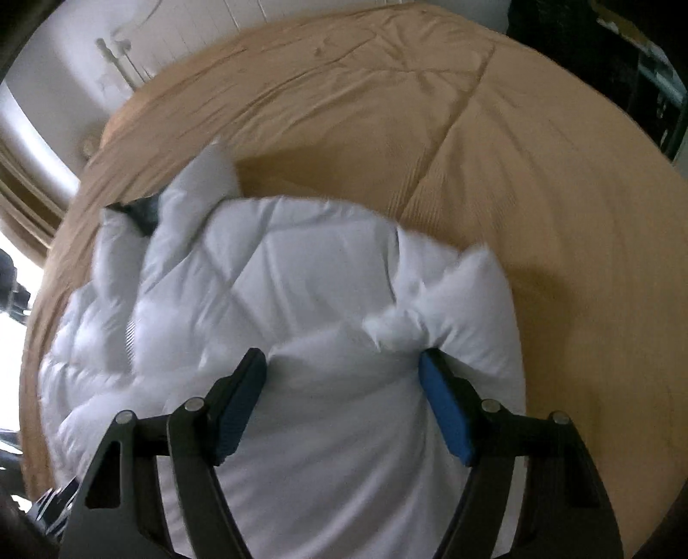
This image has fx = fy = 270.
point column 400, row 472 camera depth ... 0.09 m
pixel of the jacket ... column 280, row 275
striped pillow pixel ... no striped pillow visible
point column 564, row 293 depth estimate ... 0.11 m
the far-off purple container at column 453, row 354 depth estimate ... far-off purple container not visible
